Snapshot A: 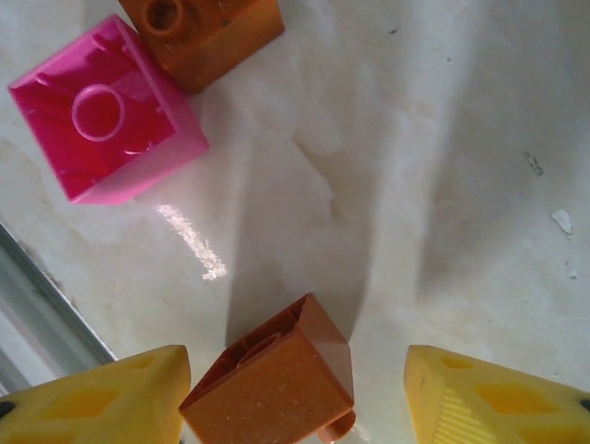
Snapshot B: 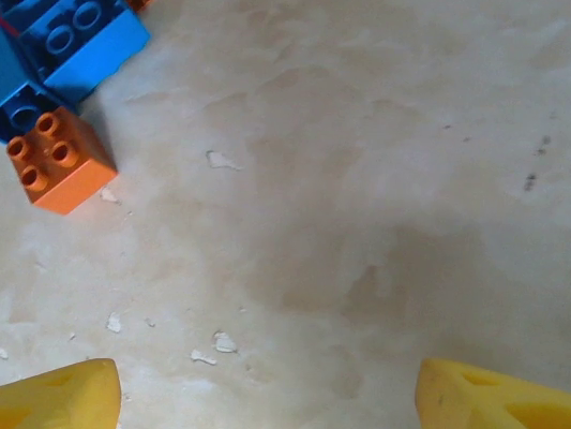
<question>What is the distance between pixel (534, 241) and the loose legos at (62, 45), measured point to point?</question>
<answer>It's about 202 mm.</answer>
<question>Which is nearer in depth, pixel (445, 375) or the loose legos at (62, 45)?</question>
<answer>Going with pixel (445, 375).</answer>
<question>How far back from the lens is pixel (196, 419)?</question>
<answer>149 mm, roughly.</answer>
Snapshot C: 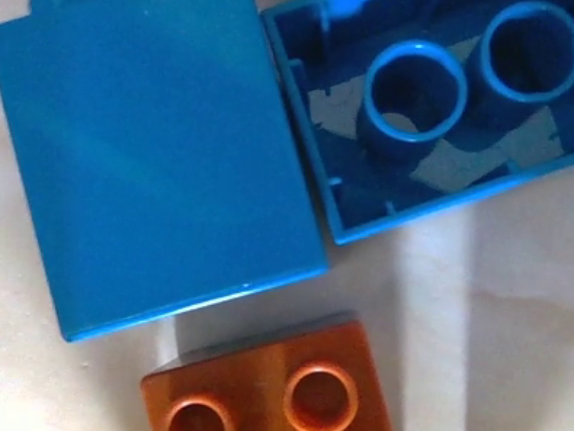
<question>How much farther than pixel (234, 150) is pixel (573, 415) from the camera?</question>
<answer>It's 24 mm deeper.</answer>
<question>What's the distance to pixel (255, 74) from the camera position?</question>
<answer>Pixel (255, 74) sits about 66 mm away.</answer>
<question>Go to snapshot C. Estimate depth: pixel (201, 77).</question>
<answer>It's 67 mm away.</answer>
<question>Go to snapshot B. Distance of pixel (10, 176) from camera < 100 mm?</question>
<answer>no</answer>
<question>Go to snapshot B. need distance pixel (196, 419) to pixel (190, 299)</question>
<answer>Around 43 mm, point to point.</answer>
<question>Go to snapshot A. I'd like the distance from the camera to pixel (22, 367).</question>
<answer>The depth is 113 mm.</answer>
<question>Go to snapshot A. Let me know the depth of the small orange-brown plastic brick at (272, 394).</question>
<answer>The small orange-brown plastic brick at (272, 394) sits about 73 mm away.</answer>
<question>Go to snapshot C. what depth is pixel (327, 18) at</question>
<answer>77 mm, roughly.</answer>
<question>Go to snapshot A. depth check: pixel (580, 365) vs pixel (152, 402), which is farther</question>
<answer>Pixel (580, 365) is farther.</answer>
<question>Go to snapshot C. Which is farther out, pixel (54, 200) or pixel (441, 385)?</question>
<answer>Pixel (441, 385) is further.</answer>
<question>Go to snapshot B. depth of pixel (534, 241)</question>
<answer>It's about 141 mm away.</answer>
